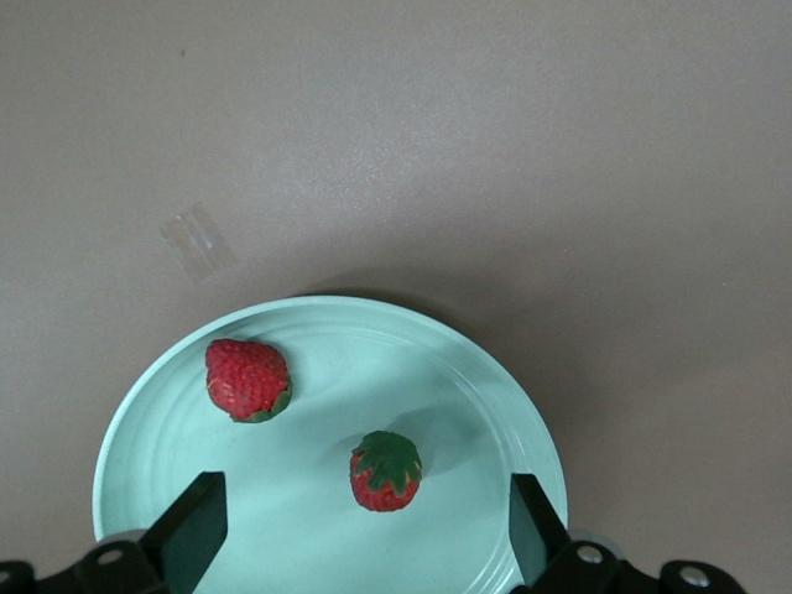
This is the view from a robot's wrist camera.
To back the gripper away from the red strawberry at (x=249, y=383) along the image's horizontal axis, should it move left or right? -> right
Is the plate at (x=373, y=364) positioned on the right or on the left of the red strawberry at (x=249, y=383), as seen in the image? -> right
Gripper should avoid the red strawberry at (x=249, y=383). Up or down in the image? -> down
